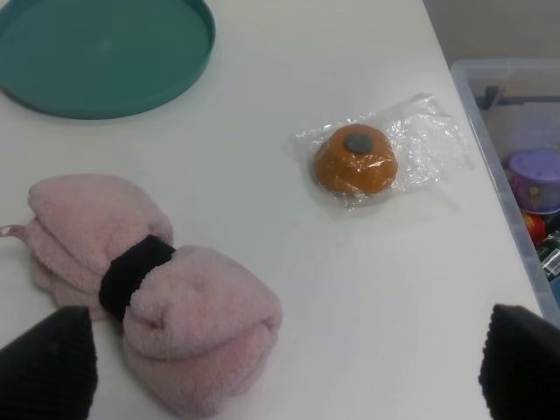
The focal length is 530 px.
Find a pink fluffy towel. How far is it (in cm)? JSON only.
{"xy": [201, 319], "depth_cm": 28.7}
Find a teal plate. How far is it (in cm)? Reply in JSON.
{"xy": [80, 59], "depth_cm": 52.8}
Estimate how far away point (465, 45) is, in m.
0.707
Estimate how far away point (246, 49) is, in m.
0.557
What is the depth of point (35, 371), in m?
0.091
